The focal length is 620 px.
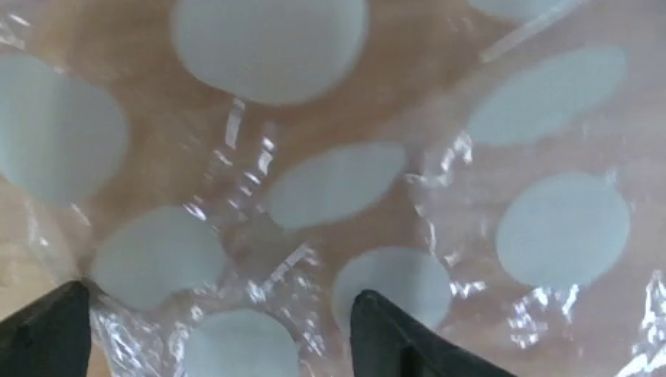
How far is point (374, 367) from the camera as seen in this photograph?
0.122 m

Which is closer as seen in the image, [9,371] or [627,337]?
[9,371]

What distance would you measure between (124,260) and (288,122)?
5.0 centimetres

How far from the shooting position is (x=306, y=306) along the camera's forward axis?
0.150 meters

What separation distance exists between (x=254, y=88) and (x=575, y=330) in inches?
3.96

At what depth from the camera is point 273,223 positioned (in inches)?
5.48

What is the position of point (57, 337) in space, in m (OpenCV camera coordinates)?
(-0.055, 0.029, 0.115)

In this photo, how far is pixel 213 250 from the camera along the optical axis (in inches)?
5.52

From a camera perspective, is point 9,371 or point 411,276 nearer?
point 9,371

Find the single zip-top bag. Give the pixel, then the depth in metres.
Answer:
(275, 9), 0.121 metres

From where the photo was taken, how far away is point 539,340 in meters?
0.162

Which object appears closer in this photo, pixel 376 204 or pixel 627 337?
pixel 376 204

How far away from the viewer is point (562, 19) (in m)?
0.130

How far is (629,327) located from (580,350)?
13mm

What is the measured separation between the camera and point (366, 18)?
0.124m

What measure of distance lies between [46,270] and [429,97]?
3.74 inches

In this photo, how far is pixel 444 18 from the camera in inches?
4.98

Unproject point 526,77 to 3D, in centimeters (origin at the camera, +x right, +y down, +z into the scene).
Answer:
(3.8, -2.2, 13.3)
